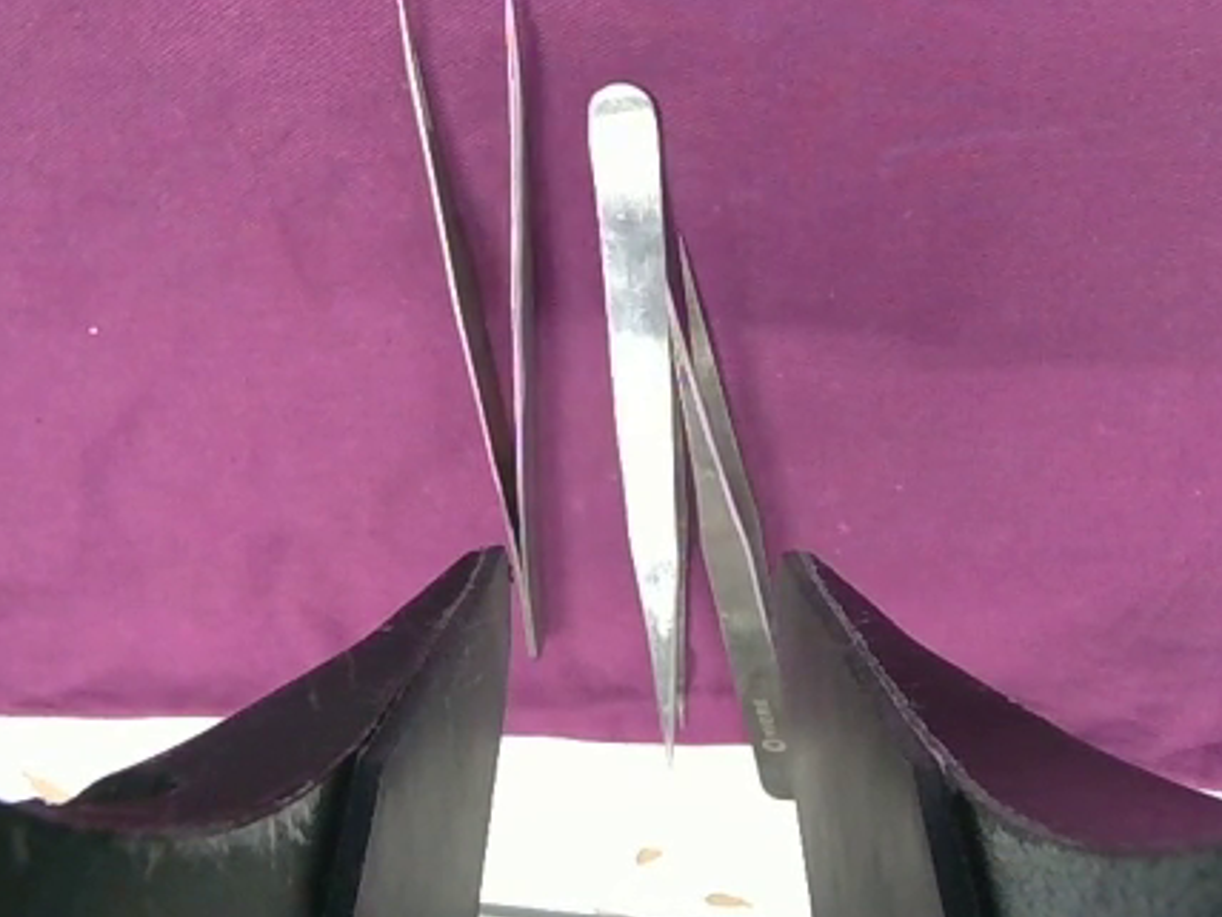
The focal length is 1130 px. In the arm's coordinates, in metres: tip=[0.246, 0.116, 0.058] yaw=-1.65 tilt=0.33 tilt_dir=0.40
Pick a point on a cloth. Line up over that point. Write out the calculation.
Cloth: pixel (1094, 87)
Where the gripper would land: (686, 401)
Gap right in the picture ~ 0.055 m
Gap up in the picture ~ 0.054 m
Picture right, in the arm's axes = (cos(yaw), sin(yaw)) = (cos(-1.65), sin(-1.65)) = (-0.079, -0.997)
Picture up, in the arm's axes = (-sin(yaw), cos(yaw)) = (0.997, -0.079)
Move = gap right * picture right + gap up * picture up = 0.055 * (-0.079, -0.997) + 0.054 * (0.997, -0.079) = (0.049, -0.059) m
Goal = tip + move = (0.246, 0.116) + (0.049, -0.059) = (0.295, 0.057) m
Distance to move = sqrt(0.049**2 + (-0.059)**2) = 0.077 m
Lined up to begin with (within 0.02 m)? 0.077 >= 0.02, so no
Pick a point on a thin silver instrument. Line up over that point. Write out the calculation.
Thin silver instrument: pixel (623, 124)
Where the gripper would land: (686, 401)
Gap right in the picture ~ -0.011 m
Gap up in the picture ~ 0.045 m
Picture right, in the arm's axes = (cos(yaw), sin(yaw)) = (cos(-1.65), sin(-1.65)) = (-0.079, -0.997)
Picture up, in the arm's axes = (-sin(yaw), cos(yaw)) = (0.997, -0.079)
Move = gap right * picture right + gap up * picture up = -0.011 * (-0.079, -0.997) + 0.045 * (0.997, -0.079) = (0.046, 0.007) m
Goal = tip + move = (0.246, 0.116) + (0.046, 0.007) = (0.292, 0.123) m
Distance to move = sqrt(0.046**2 + 0.007**2) = 0.047 m
Lined up to begin with (within 0.02 m)? 0.047 >= 0.02, so no
